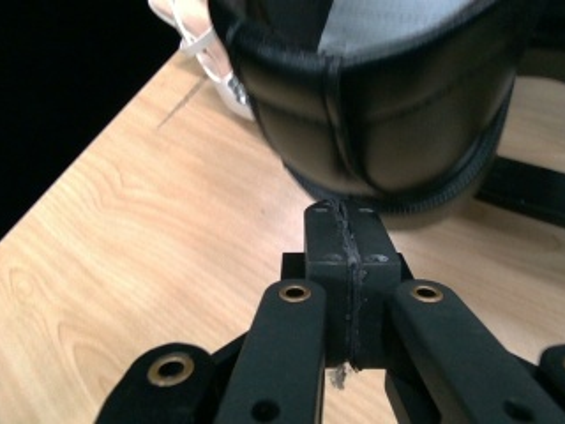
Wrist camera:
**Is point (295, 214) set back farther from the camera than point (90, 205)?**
no

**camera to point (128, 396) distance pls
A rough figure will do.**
roughly 5cm

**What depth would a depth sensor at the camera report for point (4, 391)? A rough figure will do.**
roughly 30cm

